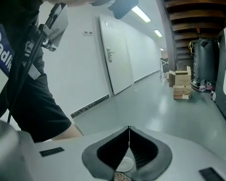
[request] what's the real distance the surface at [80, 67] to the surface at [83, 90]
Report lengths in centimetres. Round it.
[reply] 43 cm
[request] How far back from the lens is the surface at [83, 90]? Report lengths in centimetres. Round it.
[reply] 138 cm
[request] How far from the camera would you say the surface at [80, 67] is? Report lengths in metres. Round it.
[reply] 1.31 m
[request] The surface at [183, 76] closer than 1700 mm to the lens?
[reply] yep
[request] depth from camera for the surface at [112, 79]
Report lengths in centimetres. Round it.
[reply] 174 cm
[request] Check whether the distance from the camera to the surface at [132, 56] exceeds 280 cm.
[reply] nope
